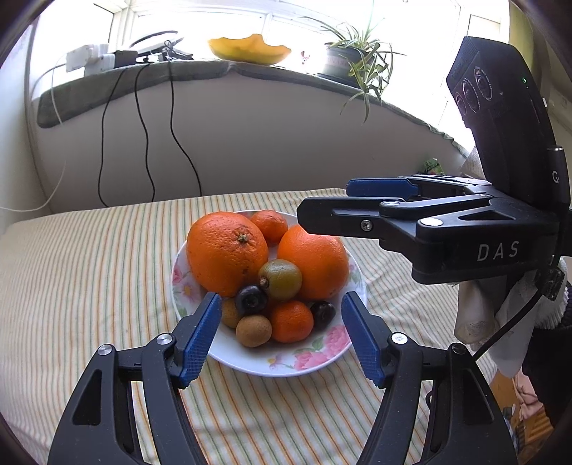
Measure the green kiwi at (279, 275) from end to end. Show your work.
True size ≈ 3.3 cm
Endpoints: (269, 261), (294, 297)
Apparent size = √((294 - 269)² + (297 - 261)²) = 44 px
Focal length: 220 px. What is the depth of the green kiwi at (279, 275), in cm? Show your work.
Depth = focal length · true size / apparent size = 220 · 3.3 / 44 = 16.5 cm
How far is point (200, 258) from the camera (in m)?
0.150
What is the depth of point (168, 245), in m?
0.222
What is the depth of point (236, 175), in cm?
47.5
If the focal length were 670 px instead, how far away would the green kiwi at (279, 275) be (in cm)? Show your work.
Depth = focal length · true size / apparent size = 670 · 3.3 / 44 = 50.2 cm
